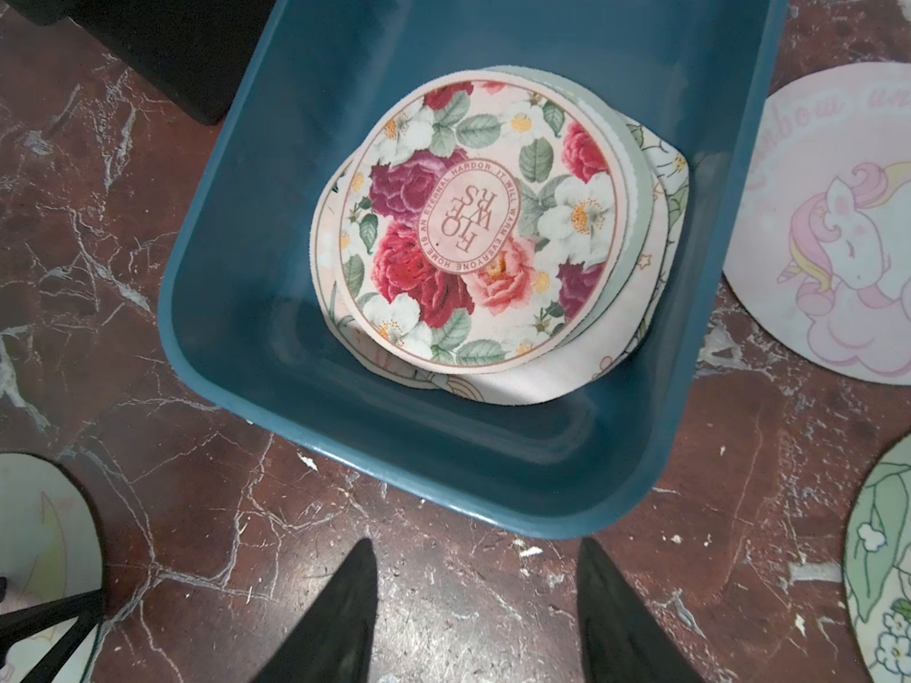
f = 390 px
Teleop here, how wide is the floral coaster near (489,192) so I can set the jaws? 172 mm.
